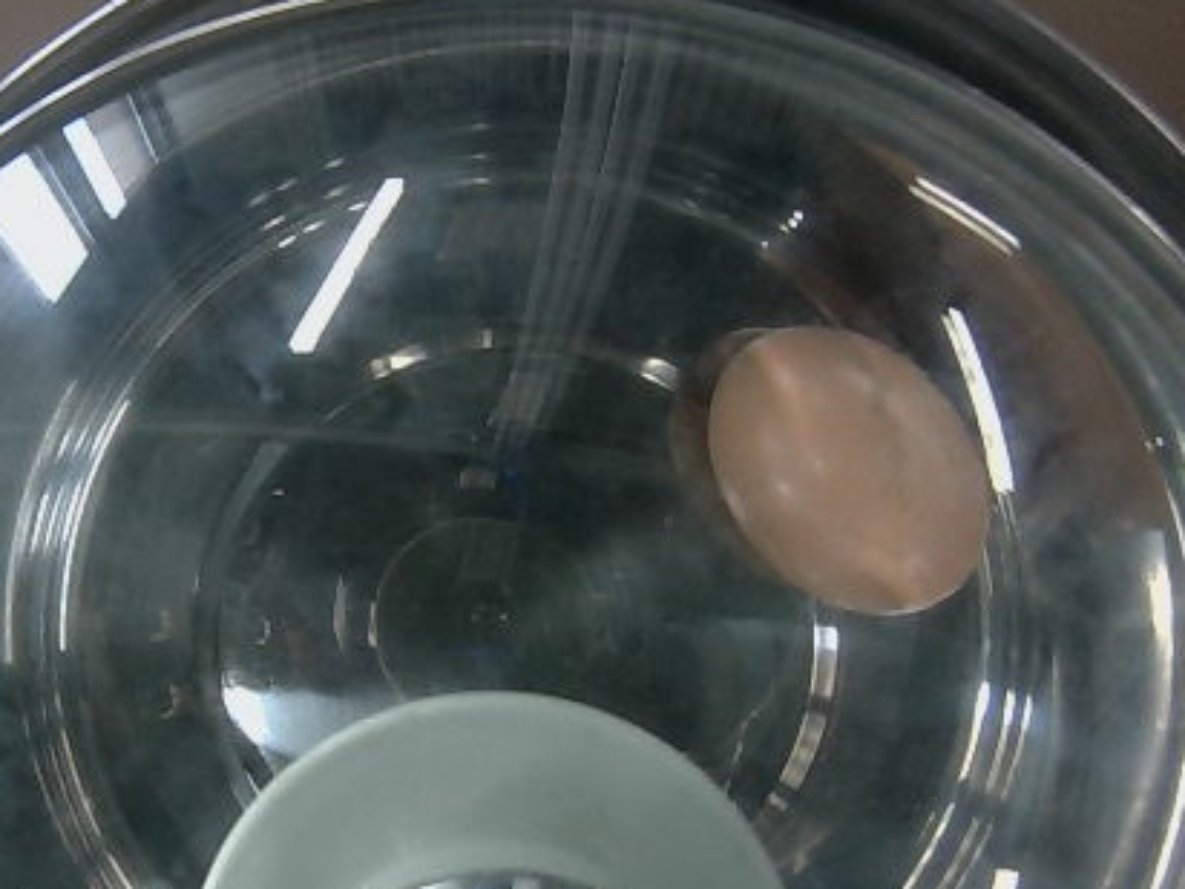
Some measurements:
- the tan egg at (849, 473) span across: 58mm.
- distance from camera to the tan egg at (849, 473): 231mm.
